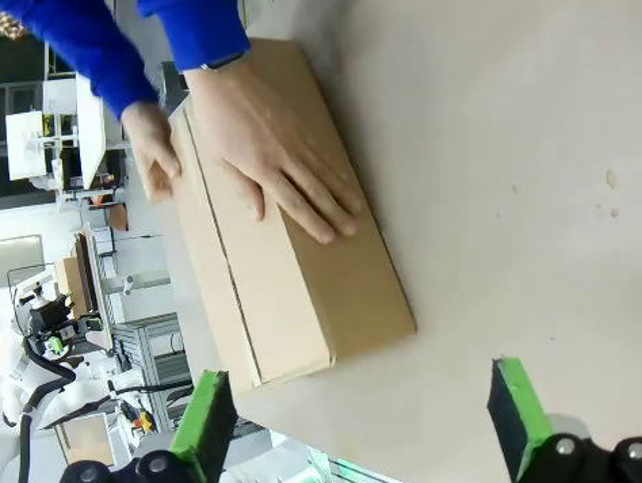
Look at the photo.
Query: camera to the box at <286, 280> distance pls
I need it in centimeters. A rough figure will do.
Result: 44 cm
Query: camera to the surface at <546, 322> distance pls
I need it in centimeters. A rough figure will do.
Result: 34 cm
Query: camera to the surface at <477, 338> distance pls
I need it in centimeters. A rough figure will do.
Result: 39 cm
Query: camera to the surface at <249, 126> distance pls
I need it in centimeters. A rough figure will do.
Result: 41 cm
